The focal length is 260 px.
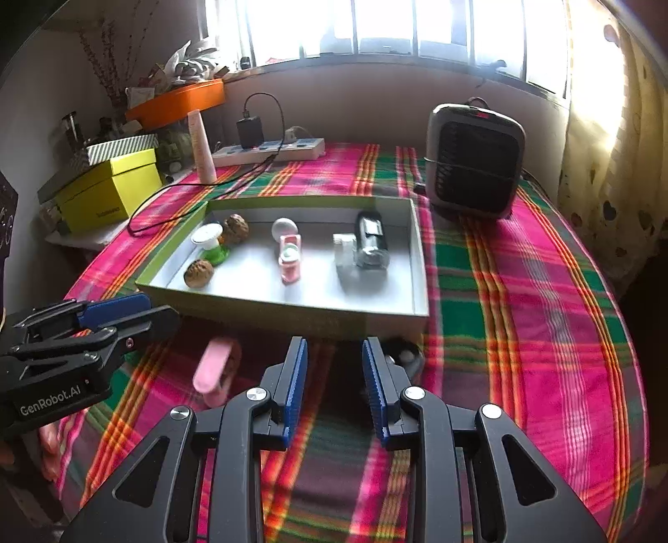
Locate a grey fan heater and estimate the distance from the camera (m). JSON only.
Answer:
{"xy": [475, 163], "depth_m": 0.230}

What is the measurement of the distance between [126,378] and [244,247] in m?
0.180

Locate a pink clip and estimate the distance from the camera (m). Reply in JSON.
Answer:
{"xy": [289, 258], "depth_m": 0.208}

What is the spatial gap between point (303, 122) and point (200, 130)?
0.307 metres

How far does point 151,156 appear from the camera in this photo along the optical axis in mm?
418

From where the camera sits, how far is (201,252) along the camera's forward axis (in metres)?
0.263

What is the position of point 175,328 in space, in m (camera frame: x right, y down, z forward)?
(-0.092, 0.029, 0.130)

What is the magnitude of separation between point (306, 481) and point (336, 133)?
0.665 m

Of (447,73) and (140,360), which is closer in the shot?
(140,360)

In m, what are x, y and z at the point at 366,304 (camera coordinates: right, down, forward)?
(0.027, 0.019, 0.198)

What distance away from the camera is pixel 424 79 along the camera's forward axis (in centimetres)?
42.4

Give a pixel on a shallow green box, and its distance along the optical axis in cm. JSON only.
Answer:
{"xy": [284, 312], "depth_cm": 16.3}

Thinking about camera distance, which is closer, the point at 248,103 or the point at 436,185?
the point at 436,185

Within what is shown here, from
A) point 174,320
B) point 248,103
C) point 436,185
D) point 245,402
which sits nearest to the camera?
point 245,402

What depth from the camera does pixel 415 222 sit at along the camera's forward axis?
21.3cm

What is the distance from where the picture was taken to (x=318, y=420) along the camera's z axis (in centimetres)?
13.9

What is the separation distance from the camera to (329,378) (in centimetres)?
15.9

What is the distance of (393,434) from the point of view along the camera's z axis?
66mm

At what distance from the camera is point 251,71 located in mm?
493

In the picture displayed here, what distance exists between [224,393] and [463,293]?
200 millimetres
